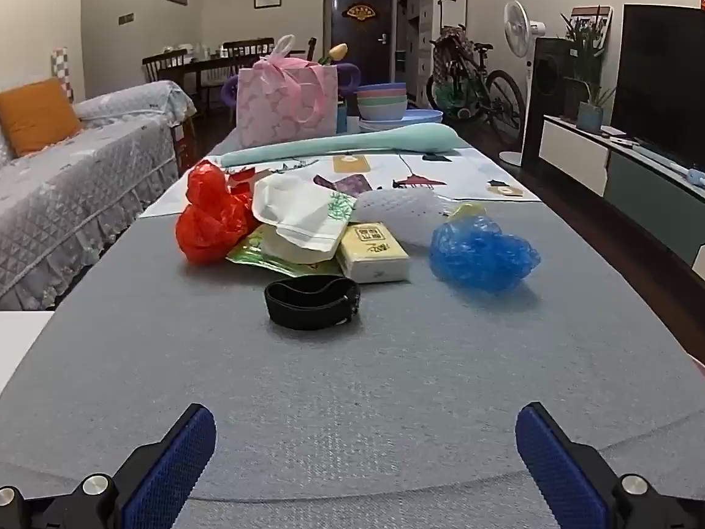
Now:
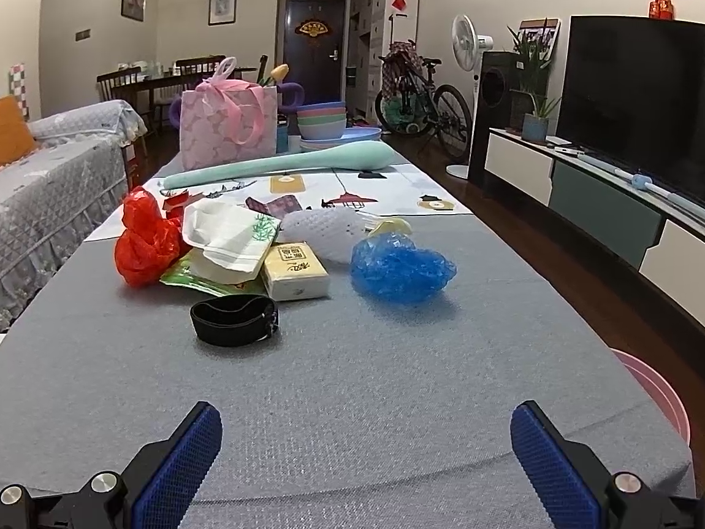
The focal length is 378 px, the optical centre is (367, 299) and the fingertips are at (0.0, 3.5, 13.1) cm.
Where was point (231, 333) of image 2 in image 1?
[310, 316]
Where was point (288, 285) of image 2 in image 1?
[368, 267]
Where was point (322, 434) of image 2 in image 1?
[412, 428]
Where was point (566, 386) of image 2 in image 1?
[644, 385]
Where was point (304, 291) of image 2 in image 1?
[383, 274]
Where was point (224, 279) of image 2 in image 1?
[298, 258]
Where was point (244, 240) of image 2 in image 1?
[320, 219]
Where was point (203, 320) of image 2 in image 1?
[279, 301]
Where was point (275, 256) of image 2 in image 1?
[352, 236]
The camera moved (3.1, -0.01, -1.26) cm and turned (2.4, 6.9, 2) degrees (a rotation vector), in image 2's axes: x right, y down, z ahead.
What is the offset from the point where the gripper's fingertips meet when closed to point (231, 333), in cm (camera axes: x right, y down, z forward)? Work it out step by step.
Match in image 1: (310, 316)
Lens distortion: too large to triangulate
Estimated depth ≈ 27.0 cm
Right of the camera ≈ -10.2 cm
Down from the camera ≈ 2.5 cm
From the fingertips = (right, down, depth) - fingertips = (-10.2, 2.5, 27.0) - (0.0, 3.5, 13.1) = (-10.2, -1.0, 13.9) cm
Would the fingertips close on that exact spot? no
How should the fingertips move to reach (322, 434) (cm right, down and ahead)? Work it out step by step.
Match in image 1: (412, 428)
Lens distortion: too large to triangulate
Estimated depth ≈ 21.7 cm
Right of the camera ≈ -2.7 cm
Down from the camera ≈ 8.2 cm
From the fingertips = (right, down, depth) - fingertips = (-2.7, 8.2, 21.7) - (0.0, 3.5, 13.1) = (-2.7, 4.7, 8.6) cm
Would the fingertips close on that exact spot? no
